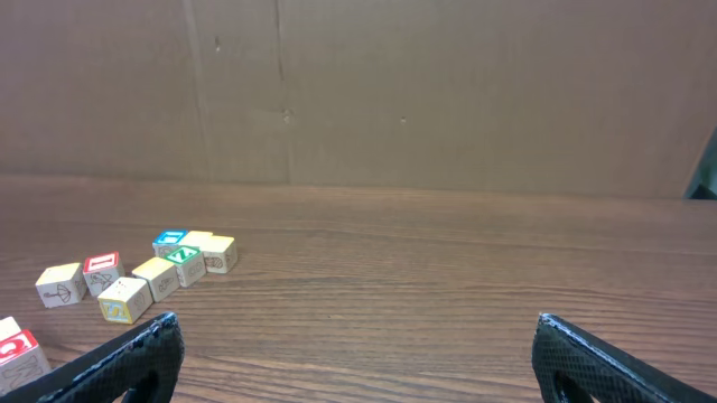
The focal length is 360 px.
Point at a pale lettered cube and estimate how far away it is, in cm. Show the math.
Position in the image: (126, 298)
Endpoints: (111, 284), (139, 316)
Size in pixels = sqrt((139 - 111)^2 + (316 - 284)^2) = 43 px
Actual size: about 4.1 cm
Distance = focal length * actual size / size in pixels = 360 * 4.1 / 43 = 34.3 cm
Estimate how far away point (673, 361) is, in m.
0.30
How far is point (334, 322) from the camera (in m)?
0.34
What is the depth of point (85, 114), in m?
0.63
